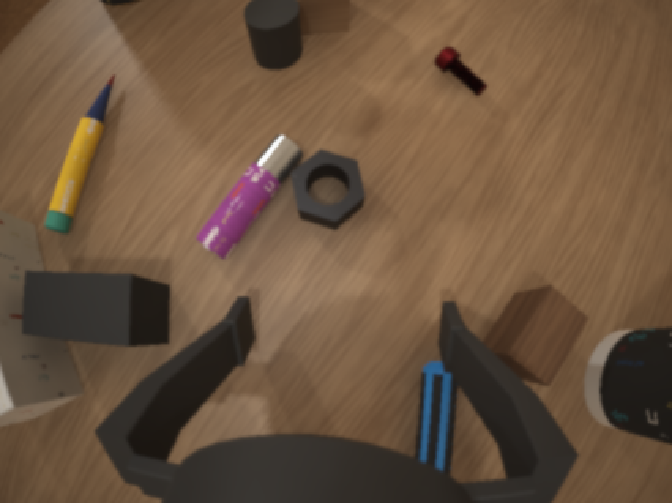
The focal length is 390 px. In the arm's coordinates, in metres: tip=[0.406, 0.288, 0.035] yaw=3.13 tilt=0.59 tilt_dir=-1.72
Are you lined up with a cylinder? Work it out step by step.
Cylinder: pixel (275, 30)
Where the gripper would land: (344, 322)
Offset right in the picture ≈ -0.042 m
Offset up in the picture ≈ 0.142 m
Picture right, in the arm's axes = (cos(yaw), sin(yaw)) = (cos(3.13), sin(3.13)) = (-1.000, 0.012)
Picture up, in the arm's axes = (-sin(yaw), cos(yaw)) = (-0.012, -1.000)
Move = offset right · picture right + offset up · picture up = -0.042 · (-1.000, 0.012) + 0.142 · (-0.012, -1.000) = (0.040, -0.143) m
Target = tip + move = (0.406, 0.288) + (0.040, -0.143) = (0.446, 0.145) m
Length of the move = √(0.040² + (-0.143)²) = 0.148 m
Lined up (within 0.02 m)? 0.148 ≥ 0.02, so no
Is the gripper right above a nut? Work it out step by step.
Nut: pixel (335, 171)
Where the gripper would land: (344, 322)
Offset right in the picture ≈ -0.007 m
Offset up in the picture ≈ 0.073 m
Picture right, in the arm's axes = (cos(yaw), sin(yaw)) = (cos(3.13), sin(3.13)) = (-1.000, 0.012)
Picture up, in the arm's axes = (-sin(yaw), cos(yaw)) = (-0.012, -1.000)
Move = offset right · picture right + offset up · picture up = -0.007 · (-1.000, 0.012) + 0.073 · (-0.012, -1.000) = (0.006, -0.073) m
Target = tip + move = (0.406, 0.288) + (0.006, -0.073) = (0.412, 0.215) m
Length of the move = √(0.006² + (-0.073)²) = 0.073 m
Lined up (within 0.02 m)? 0.073 ≥ 0.02, so no
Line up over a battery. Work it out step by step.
Battery: pixel (250, 196)
Where the gripper would land: (344, 322)
Offset right in the picture ≈ -0.047 m
Offset up in the picture ≈ 0.055 m
Picture right, in the arm's axes = (cos(yaw), sin(yaw)) = (cos(3.13), sin(3.13)) = (-1.000, 0.012)
Picture up, in the arm's axes = (-sin(yaw), cos(yaw)) = (-0.012, -1.000)
Move = offset right · picture right + offset up · picture up = -0.047 · (-1.000, 0.012) + 0.055 · (-0.012, -1.000) = (0.046, -0.056) m
Target = tip + move = (0.406, 0.288) + (0.046, -0.056) = (0.452, 0.232) m
Length of the move = √(0.046² + (-0.056)²) = 0.072 m
Lined up to begin with (within 0.02 m)? 0.072 ≥ 0.02, so no
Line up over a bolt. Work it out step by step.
Bolt: pixel (459, 70)
Where the gripper would land: (344, 322)
Offset right in the picture ≈ 0.061 m
Offset up in the picture ≈ 0.142 m
Picture right, in the arm's axes = (cos(yaw), sin(yaw)) = (cos(3.13), sin(3.13)) = (-1.000, 0.012)
Picture up, in the arm's axes = (-sin(yaw), cos(yaw)) = (-0.012, -1.000)
Move = offset right · picture right + offset up · picture up = 0.061 · (-1.000, 0.012) + 0.142 · (-0.012, -1.000) = (-0.063, -0.141) m
Target = tip + move = (0.406, 0.288) + (-0.063, -0.141) = (0.343, 0.147) m
Length of the move = √((-0.063)² + (-0.141)²) = 0.154 m
Lined up to begin with (within 0.02 m)? 0.154 ≥ 0.02, so no
